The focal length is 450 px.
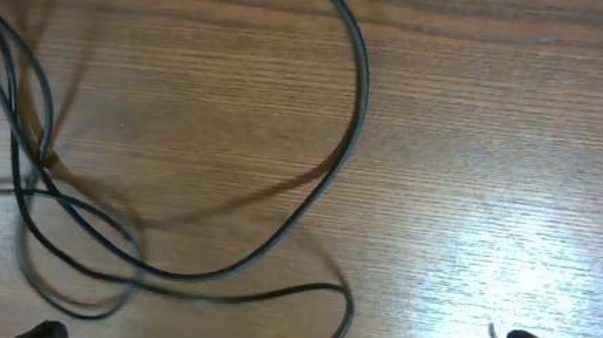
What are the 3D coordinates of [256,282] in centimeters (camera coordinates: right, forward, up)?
(-2.5, 24.9, -6.4)

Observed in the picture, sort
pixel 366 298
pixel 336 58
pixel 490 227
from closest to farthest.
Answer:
1. pixel 336 58
2. pixel 490 227
3. pixel 366 298

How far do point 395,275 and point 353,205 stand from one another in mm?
47

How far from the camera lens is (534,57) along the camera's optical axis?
19.7 centimetres

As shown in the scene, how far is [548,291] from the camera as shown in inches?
9.28

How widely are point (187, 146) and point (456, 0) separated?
0.459ft

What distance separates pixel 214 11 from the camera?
201 mm

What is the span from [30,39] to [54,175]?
0.230 ft

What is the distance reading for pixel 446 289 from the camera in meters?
0.240

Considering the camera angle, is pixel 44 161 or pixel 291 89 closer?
pixel 291 89

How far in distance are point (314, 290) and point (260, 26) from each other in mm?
142

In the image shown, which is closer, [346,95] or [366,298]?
[346,95]

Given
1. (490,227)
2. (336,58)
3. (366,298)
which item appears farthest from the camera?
(366,298)

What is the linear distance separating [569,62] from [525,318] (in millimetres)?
135

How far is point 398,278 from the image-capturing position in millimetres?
240

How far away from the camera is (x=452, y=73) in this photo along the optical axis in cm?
20.2

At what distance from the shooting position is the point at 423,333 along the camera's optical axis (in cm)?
25.2

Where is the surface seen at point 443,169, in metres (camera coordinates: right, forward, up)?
(0.069, 0.217, -0.001)

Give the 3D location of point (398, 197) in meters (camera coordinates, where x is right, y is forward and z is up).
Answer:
(0.048, 0.224, -0.014)

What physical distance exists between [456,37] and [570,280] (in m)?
0.141

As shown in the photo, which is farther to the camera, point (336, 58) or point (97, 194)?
point (97, 194)

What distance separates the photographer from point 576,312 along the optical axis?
23.9 centimetres

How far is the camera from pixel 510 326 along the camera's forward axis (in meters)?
0.245
